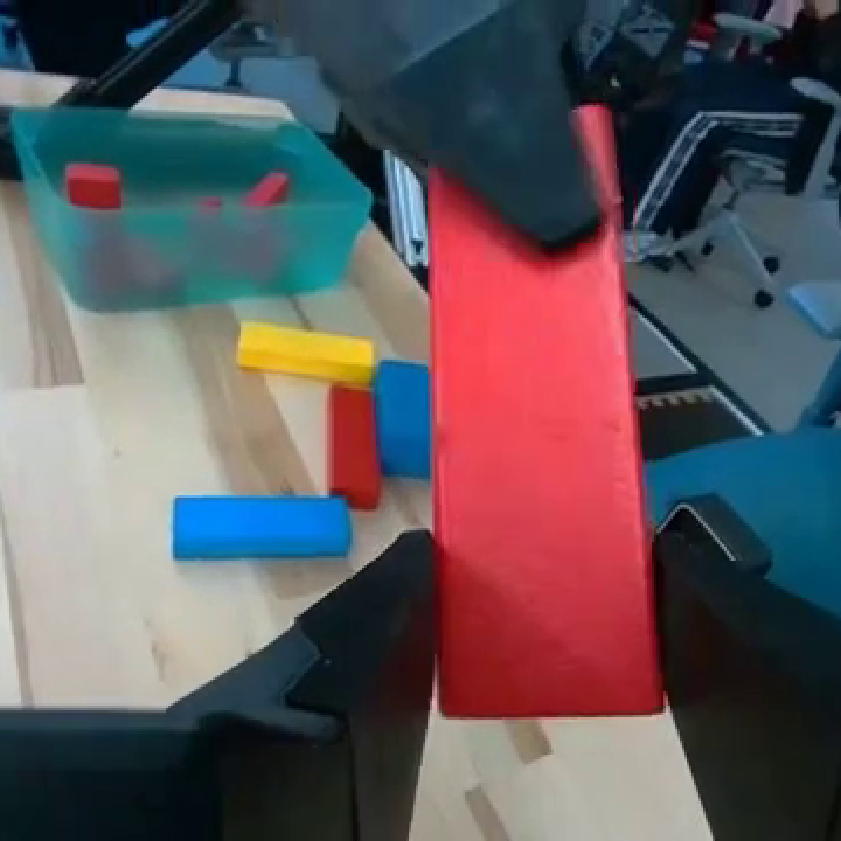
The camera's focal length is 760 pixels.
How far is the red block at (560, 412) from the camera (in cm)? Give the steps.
Physical size ~ 2.7 cm
Endpoints: (433, 416), (634, 410)
Size in the image = sqrt((634 - 433)**2 + (416 - 410)**2) = 201 px
Depth = focal length * physical size / size in the image = 760 * 2.7 / 201 = 10.2 cm
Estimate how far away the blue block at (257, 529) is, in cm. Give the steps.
Physical size ~ 7.3 cm
Endpoints: (174, 529), (349, 529)
Size in the image = 349 - 174 = 175 px
Depth = focal length * physical size / size in the image = 760 * 7.3 / 175 = 31.7 cm
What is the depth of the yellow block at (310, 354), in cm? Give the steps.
Physical size ~ 7.6 cm
Endpoints: (238, 343), (375, 364)
Size in the image = sqrt((375 - 238)**2 + (364 - 343)**2) = 139 px
Depth = focal length * physical size / size in the image = 760 * 7.6 / 139 = 41.6 cm
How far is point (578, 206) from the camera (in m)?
0.106
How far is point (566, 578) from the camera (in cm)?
9.7
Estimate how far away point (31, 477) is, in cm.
32.7
